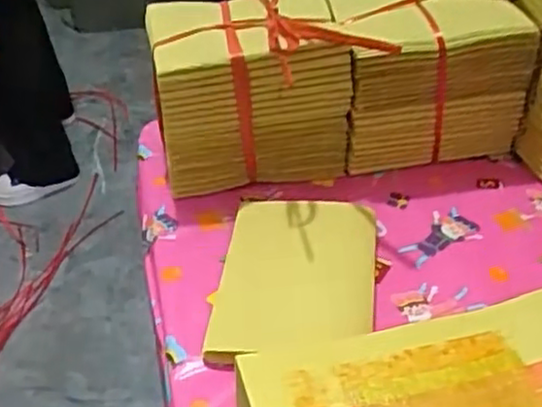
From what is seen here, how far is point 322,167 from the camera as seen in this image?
636mm

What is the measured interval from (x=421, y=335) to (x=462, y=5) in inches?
13.18

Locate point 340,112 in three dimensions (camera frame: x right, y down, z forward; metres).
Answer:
(0.060, -0.078, 0.600)

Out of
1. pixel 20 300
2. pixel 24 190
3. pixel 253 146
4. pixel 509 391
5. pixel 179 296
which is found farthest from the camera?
pixel 24 190

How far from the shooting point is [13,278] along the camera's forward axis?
5.265ft

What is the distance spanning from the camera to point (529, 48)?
1.947 feet

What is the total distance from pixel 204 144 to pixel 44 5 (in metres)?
2.26

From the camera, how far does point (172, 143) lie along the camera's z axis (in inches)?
23.29

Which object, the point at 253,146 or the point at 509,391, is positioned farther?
the point at 253,146

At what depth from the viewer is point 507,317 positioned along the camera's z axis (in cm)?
43.9

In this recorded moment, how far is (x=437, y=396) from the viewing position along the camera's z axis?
0.40 metres

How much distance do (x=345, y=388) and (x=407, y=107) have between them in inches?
11.49

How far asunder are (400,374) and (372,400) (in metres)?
0.03

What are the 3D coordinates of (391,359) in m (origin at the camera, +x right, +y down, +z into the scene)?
(0.071, 0.091, 0.416)

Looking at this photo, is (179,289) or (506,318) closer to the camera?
(506,318)

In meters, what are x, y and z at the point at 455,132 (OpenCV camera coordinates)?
(0.168, -0.065, 0.642)

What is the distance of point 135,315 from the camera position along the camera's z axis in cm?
149.6

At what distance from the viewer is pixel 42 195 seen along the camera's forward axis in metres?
1.78

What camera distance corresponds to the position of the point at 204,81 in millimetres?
555

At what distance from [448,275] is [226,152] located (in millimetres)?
211

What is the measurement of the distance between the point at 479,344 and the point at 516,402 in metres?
0.04

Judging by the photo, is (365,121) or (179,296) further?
(365,121)

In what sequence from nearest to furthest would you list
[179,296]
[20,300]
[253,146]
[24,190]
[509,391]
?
[509,391] < [179,296] < [253,146] < [20,300] < [24,190]
